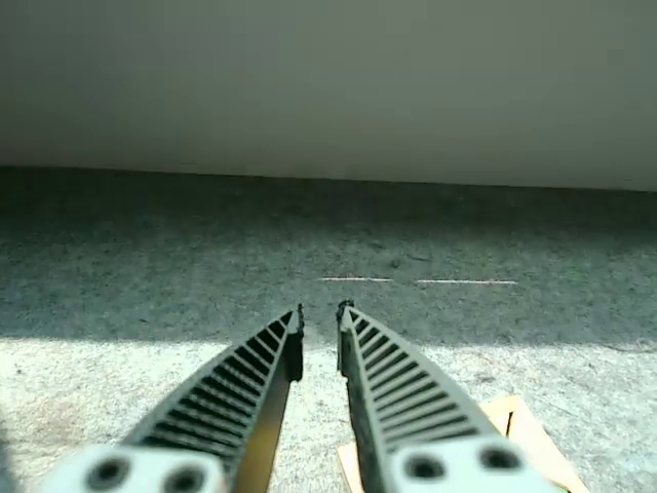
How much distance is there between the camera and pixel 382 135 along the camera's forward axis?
18.39 inches

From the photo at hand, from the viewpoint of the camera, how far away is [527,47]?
420 mm

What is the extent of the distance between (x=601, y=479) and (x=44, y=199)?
1.579 feet

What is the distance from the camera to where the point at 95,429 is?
0.856 ft

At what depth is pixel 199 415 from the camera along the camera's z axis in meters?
0.088

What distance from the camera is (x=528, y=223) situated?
0.458 metres

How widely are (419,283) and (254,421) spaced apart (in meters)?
0.302

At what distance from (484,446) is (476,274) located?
332 millimetres

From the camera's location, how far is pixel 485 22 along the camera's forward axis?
1.330ft

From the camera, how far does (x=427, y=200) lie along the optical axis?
18.82 inches

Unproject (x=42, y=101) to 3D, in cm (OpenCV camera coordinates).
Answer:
(-26.5, -13.5, 43.0)

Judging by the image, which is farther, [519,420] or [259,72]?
[259,72]

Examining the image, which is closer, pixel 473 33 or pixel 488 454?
pixel 488 454

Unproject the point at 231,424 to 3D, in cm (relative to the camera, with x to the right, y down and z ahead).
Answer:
(-1.8, 3.3, 8.8)

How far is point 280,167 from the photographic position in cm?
48.5

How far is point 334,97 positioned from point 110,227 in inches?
9.23

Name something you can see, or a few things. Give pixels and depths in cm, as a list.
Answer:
- tray (518, 425): 27.2 cm
- pale wall (329, 83): 43.2 cm

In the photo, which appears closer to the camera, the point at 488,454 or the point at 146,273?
the point at 488,454
